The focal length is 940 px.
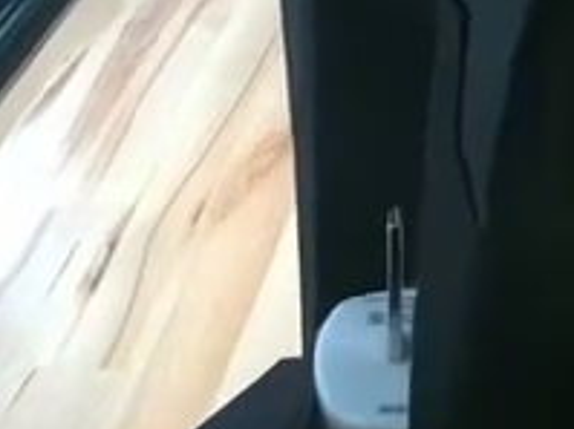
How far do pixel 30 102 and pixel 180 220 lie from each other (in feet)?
0.583

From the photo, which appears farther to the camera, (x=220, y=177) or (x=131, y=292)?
(x=220, y=177)

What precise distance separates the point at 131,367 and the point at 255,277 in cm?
5.5

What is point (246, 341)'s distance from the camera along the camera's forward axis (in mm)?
327

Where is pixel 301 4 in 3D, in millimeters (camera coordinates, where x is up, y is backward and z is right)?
(25, -111, 2)

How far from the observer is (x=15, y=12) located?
586mm

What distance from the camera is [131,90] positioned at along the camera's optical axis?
491mm

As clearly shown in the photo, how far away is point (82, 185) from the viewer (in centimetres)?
44.4

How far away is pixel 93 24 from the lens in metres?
0.572

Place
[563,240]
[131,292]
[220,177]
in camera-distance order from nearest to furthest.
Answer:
1. [563,240]
2. [131,292]
3. [220,177]

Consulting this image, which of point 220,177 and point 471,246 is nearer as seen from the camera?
point 471,246

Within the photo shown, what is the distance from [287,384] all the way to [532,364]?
0.030m

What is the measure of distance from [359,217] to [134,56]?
0.427 meters

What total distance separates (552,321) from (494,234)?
10 mm

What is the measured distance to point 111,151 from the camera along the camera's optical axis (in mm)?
455

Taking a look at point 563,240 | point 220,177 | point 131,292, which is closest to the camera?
point 563,240

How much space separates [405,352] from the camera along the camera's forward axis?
3.90 inches

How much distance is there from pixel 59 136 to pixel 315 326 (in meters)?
0.397

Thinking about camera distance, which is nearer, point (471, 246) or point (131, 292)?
point (471, 246)

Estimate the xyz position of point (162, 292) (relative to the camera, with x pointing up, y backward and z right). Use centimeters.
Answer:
(-3.0, -36.4, -4.7)

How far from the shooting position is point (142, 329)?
1.158ft

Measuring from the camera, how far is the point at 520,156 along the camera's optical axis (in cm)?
6.4

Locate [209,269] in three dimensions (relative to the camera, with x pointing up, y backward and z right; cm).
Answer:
(-2.1, -36.3, -2.9)
